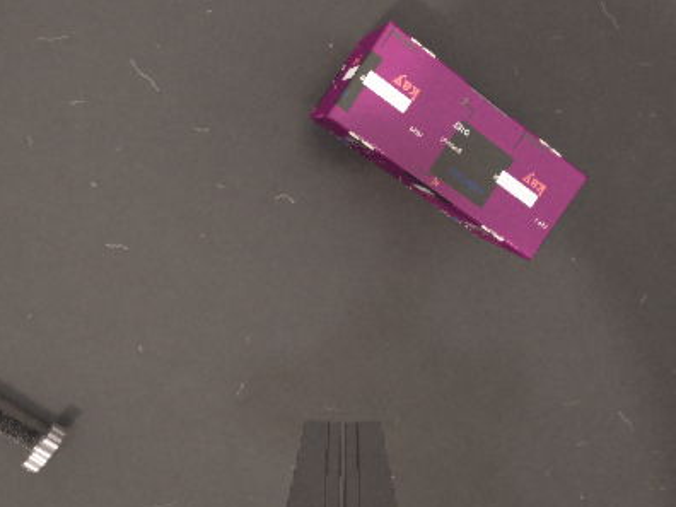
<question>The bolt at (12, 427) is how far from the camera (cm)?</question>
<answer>23.5cm.</answer>
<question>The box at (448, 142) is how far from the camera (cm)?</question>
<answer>20.3cm.</answer>
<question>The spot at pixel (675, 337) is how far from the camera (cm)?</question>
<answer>29.8cm.</answer>
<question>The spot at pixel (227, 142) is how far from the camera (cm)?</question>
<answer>23.6cm.</answer>
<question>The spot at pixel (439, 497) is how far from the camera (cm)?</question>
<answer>29.3cm.</answer>
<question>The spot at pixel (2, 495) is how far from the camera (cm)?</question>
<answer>25.2cm.</answer>
